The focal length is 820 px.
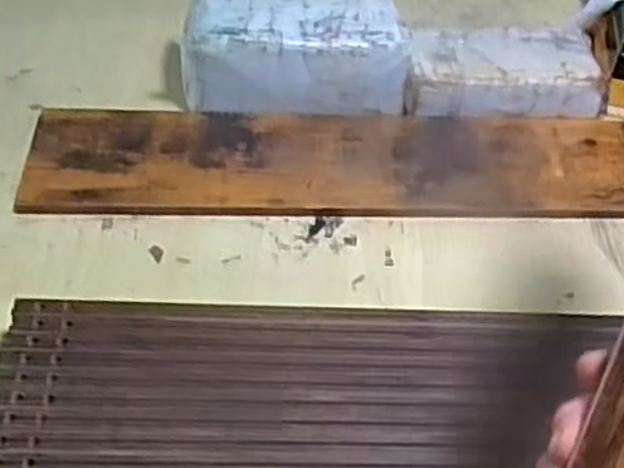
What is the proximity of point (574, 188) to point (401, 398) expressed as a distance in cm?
32.8

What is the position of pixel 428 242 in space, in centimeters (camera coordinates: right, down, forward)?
(10.4, 0.7, 73.5)

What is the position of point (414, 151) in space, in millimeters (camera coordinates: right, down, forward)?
(101, -81, 807)

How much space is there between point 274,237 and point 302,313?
0.412 ft

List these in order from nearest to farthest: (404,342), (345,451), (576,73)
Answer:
1. (345,451)
2. (404,342)
3. (576,73)

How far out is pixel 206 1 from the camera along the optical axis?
79.7 centimetres

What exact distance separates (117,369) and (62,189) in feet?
0.769

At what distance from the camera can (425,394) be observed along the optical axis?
0.569 meters

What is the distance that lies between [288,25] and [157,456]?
434 millimetres

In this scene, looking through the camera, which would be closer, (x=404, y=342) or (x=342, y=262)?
(x=404, y=342)

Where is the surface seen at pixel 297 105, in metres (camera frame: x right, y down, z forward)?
(-0.014, -0.126, 0.800)

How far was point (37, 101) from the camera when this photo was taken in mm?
827

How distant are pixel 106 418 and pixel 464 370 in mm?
246

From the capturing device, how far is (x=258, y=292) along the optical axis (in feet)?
2.205

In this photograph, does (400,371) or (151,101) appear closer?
(400,371)

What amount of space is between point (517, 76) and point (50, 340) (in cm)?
51.7

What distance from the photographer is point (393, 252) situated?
72.3 cm

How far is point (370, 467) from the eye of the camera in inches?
20.77

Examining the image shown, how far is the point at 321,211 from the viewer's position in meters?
0.747

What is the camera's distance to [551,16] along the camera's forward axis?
1.021 meters

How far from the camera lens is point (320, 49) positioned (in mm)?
778

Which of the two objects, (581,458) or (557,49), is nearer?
(581,458)

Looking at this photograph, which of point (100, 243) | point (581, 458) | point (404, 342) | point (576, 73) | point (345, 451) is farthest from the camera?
point (576, 73)
